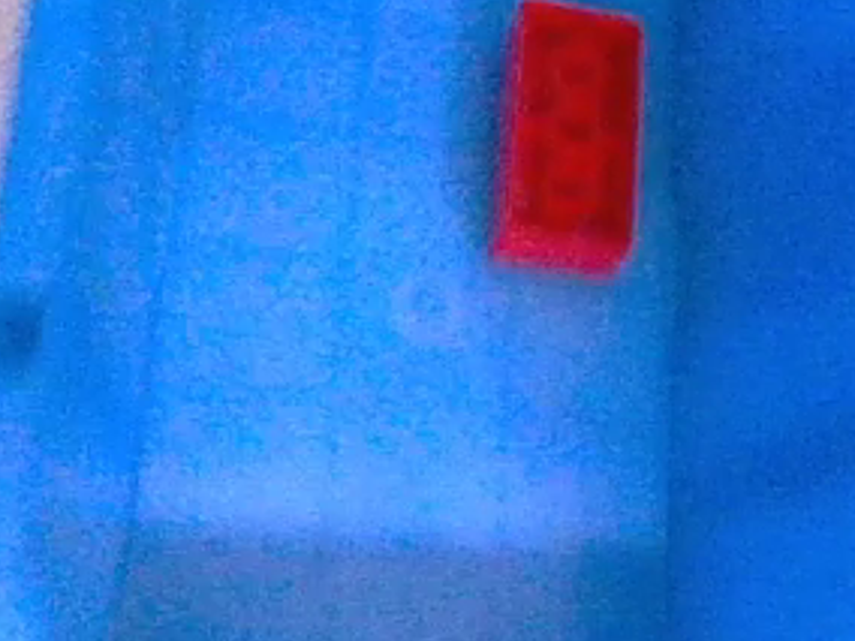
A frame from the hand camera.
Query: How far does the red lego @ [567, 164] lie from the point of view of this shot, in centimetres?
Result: Approximately 28.5 centimetres.
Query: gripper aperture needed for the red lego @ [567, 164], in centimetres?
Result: It measures about 3.3 centimetres.
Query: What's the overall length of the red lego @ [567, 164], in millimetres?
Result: around 68 millimetres
